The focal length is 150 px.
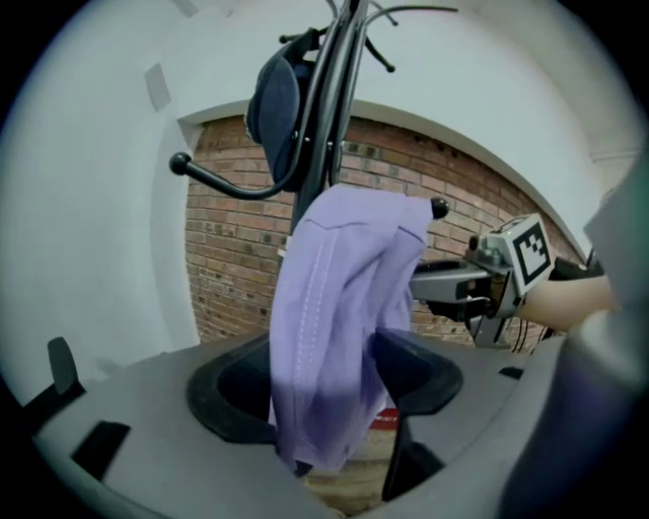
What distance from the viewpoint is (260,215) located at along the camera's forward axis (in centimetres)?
59.1

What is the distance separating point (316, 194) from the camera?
15.7 centimetres

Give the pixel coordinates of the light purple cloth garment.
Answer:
[335,304]

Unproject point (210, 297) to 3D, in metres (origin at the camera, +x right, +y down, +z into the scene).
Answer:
(-0.632, 0.220, 0.702)

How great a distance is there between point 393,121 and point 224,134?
73.7cm

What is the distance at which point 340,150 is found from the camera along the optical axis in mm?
144

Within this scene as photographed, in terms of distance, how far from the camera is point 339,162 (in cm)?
14.9

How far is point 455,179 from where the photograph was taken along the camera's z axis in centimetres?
49.1

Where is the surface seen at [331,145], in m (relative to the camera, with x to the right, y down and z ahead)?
(0.005, -0.121, 0.143)

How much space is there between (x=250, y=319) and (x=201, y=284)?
34.5cm

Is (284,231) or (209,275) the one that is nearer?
(284,231)

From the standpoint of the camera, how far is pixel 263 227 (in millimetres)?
600

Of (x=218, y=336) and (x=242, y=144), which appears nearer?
(x=242, y=144)

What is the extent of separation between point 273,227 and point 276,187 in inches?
19.14

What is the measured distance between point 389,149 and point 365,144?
0.319 feet

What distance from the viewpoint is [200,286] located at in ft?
2.284

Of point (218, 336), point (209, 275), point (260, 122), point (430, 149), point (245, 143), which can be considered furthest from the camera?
point (218, 336)

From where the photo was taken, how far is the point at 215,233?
62.4cm
